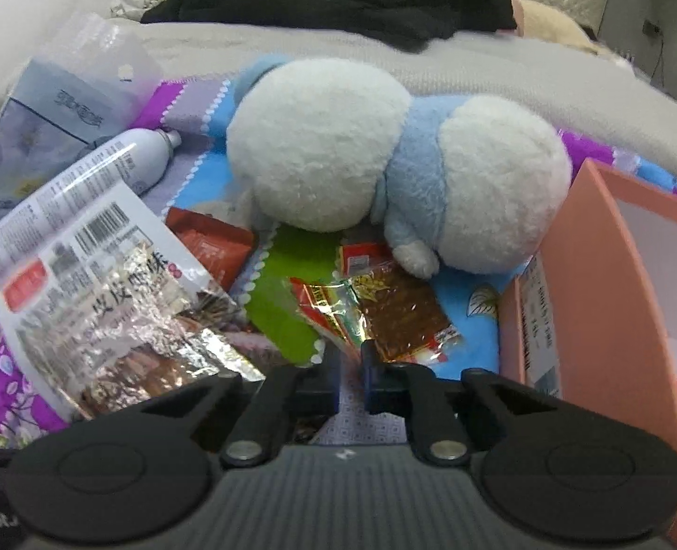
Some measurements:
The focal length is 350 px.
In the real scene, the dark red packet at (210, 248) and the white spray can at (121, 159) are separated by 15 centimeters, point to point.
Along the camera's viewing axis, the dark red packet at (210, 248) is 18 centimeters out.
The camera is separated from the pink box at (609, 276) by 10 centimeters.
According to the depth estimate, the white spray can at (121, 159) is 24 centimeters from the camera.
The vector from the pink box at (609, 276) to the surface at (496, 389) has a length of 7 centimeters.
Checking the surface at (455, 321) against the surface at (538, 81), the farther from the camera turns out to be the surface at (538, 81).
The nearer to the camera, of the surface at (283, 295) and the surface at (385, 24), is the surface at (283, 295).
